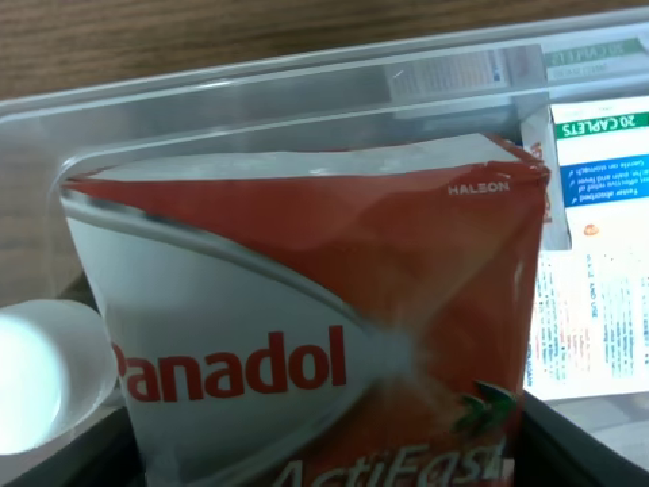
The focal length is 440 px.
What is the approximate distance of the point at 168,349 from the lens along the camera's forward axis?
0.197 ft

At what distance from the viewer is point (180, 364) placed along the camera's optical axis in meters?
0.06

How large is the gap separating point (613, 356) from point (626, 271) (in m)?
0.04

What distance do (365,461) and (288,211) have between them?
1.54 inches

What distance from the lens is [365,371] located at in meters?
0.06

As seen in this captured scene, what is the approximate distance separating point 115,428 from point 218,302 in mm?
30

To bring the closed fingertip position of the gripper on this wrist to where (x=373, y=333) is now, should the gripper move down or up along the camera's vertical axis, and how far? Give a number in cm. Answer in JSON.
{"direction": "up", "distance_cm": 2.1}

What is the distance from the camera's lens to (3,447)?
0.08 m

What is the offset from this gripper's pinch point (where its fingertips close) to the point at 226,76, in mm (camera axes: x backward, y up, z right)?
(-12, 75, -23)

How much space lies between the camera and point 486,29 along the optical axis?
0.20m

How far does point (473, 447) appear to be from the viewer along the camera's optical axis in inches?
2.67

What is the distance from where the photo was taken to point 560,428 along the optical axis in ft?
0.23

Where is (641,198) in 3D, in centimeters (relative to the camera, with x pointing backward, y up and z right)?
(-14.9, 1.6, 10.8)

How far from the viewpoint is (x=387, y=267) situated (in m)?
0.06

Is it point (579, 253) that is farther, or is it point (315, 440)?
point (579, 253)

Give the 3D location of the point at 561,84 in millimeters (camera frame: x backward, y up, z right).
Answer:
(-148, 54, 80)

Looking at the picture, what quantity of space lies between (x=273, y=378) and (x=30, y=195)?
19.7cm

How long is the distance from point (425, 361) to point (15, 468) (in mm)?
103

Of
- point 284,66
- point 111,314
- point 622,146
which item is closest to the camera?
point 111,314

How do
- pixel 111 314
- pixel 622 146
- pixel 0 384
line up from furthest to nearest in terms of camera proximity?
pixel 622 146, pixel 0 384, pixel 111 314

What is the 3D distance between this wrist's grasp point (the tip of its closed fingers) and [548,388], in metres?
0.12

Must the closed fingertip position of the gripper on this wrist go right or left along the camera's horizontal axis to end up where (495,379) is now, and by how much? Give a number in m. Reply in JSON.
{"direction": "right", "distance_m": 0.027}

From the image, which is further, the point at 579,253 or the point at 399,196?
the point at 579,253

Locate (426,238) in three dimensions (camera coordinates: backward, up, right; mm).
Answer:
(-62, 1, 14)

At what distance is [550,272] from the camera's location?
162 millimetres

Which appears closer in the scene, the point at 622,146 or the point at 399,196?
the point at 399,196

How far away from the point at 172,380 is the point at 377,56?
91 mm
